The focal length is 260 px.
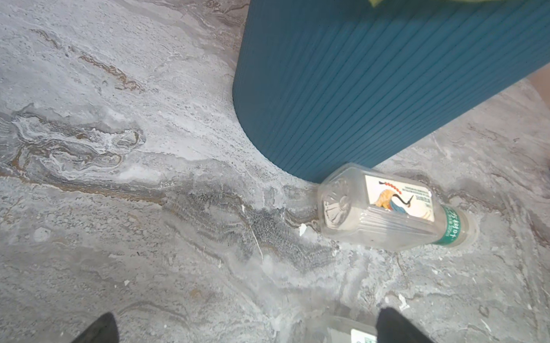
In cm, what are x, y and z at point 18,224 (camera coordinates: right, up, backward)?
(-18.8, -3.6, -17.3)

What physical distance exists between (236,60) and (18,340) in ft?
1.039

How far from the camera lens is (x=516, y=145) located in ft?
1.623

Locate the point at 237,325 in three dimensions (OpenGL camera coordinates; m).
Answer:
(-0.031, -0.113, -0.203)

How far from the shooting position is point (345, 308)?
245 mm

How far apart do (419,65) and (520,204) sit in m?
0.389

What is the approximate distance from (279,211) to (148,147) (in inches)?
5.42

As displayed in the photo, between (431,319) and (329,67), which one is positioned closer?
(329,67)

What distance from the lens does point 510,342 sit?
30.0 centimetres

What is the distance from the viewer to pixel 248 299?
0.215 meters

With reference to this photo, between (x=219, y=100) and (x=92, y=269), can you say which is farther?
(x=219, y=100)

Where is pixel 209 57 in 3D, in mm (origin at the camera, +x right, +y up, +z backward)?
(-81, 130, -316)

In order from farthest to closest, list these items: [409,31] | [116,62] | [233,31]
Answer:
[233,31]
[116,62]
[409,31]

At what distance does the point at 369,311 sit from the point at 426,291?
7.6cm

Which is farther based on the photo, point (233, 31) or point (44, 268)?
point (233, 31)

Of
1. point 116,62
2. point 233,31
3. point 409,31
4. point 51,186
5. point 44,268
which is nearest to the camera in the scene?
point 409,31

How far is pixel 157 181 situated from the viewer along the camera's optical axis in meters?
0.226

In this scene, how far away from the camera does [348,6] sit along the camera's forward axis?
0.483 ft

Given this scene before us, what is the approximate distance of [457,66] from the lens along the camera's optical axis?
15.6cm

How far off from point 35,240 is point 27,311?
44mm

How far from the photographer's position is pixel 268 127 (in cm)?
25.0

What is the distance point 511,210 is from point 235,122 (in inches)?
15.87

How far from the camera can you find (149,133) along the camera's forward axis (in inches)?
9.59
